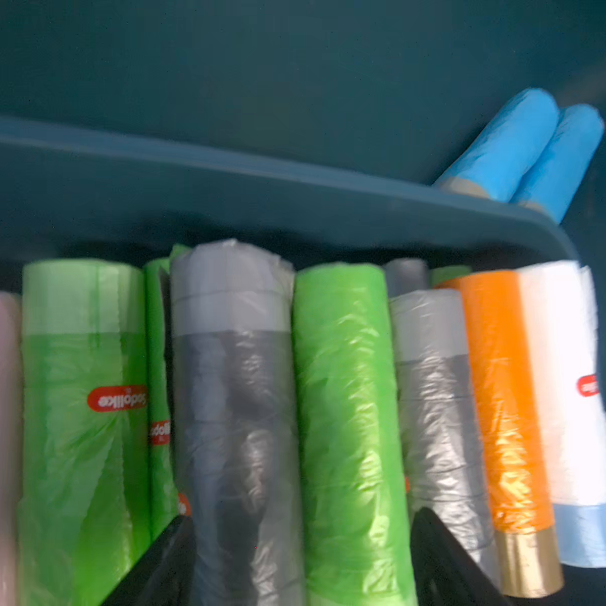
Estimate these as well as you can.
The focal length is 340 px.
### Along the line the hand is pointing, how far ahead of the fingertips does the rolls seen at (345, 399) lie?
About 3.8 centimeters

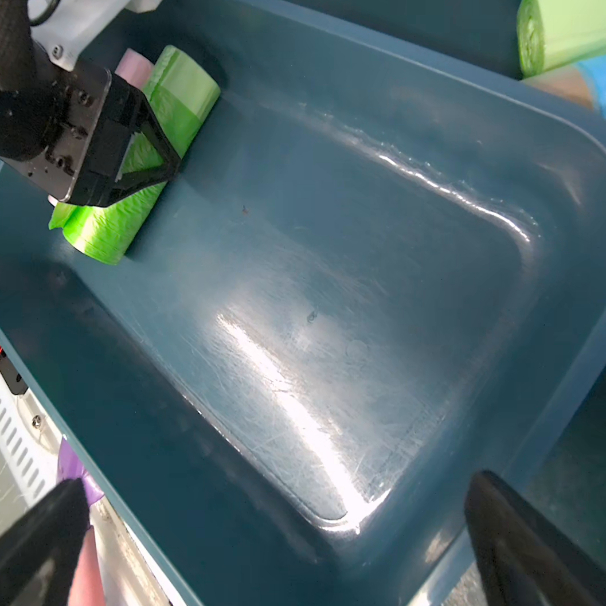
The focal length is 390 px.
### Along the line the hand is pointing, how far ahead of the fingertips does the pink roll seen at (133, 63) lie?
About 26.3 centimeters

